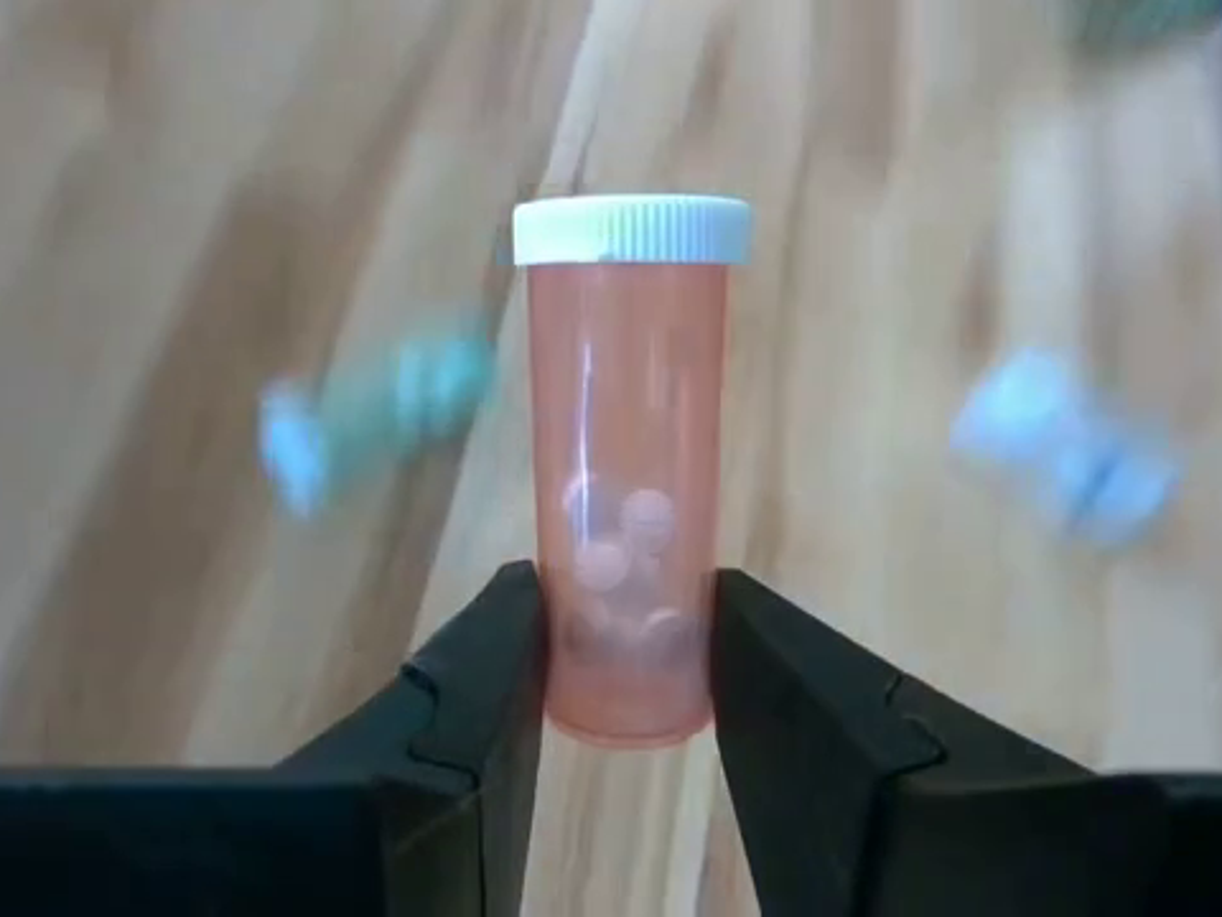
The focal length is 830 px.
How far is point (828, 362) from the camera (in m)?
0.278
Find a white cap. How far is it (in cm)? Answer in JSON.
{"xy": [632, 230], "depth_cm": 8.6}
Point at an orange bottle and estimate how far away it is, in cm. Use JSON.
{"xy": [630, 485], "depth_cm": 9.2}
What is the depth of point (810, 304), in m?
0.286
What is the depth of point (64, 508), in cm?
20.3
